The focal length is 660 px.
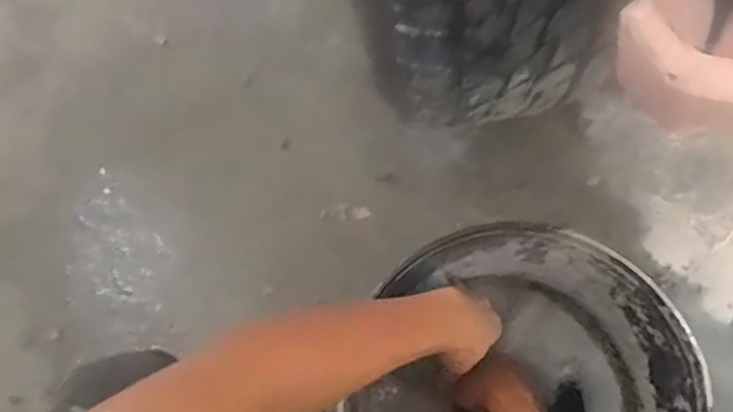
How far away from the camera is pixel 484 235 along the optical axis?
0.62 m

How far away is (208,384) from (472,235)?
30.8 cm

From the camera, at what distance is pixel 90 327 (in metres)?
0.90

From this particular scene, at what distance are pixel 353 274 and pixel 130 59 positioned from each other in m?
0.52

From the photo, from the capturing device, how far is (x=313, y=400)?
451mm

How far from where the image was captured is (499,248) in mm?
655

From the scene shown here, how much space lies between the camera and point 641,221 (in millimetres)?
950

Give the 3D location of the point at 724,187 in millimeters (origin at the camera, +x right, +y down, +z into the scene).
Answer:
(527, -28, 957)

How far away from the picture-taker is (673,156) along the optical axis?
37.93 inches

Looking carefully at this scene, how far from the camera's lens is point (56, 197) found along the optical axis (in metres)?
0.98

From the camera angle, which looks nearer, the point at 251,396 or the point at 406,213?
the point at 251,396

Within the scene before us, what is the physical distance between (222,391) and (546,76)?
0.42 m

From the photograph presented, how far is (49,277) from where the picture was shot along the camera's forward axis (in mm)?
930

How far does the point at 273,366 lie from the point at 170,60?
0.79m

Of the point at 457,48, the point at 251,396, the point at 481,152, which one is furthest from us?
the point at 481,152

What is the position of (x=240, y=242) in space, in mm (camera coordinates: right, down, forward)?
(-179, 51, 948)

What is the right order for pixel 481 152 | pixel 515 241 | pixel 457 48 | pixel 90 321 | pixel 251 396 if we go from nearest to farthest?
1. pixel 251 396
2. pixel 457 48
3. pixel 515 241
4. pixel 90 321
5. pixel 481 152

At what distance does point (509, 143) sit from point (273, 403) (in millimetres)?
680

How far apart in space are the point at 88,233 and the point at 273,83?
354mm

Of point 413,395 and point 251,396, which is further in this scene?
point 413,395

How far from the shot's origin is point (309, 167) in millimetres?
986

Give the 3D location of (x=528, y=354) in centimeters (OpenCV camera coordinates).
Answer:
(18.5, 16.8, 75.1)

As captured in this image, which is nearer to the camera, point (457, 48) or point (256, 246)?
point (457, 48)
